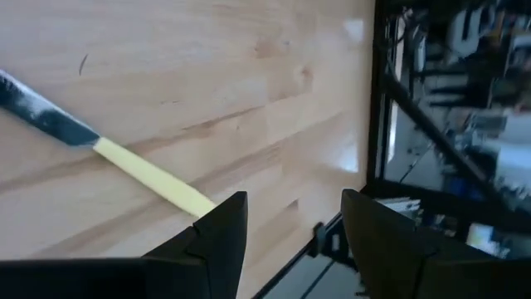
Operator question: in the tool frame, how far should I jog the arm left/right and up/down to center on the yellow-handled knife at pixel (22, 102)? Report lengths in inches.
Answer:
5.4 inches to the left, then 1.3 inches up
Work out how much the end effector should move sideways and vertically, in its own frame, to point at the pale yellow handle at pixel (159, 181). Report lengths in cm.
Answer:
9.0 centimeters to the left, then 3.3 centimeters down
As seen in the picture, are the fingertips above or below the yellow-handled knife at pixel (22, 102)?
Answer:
below
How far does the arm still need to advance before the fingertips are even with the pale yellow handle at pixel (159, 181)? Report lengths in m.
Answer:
0.082 meters
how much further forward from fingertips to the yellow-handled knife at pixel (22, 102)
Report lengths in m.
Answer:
0.041 meters
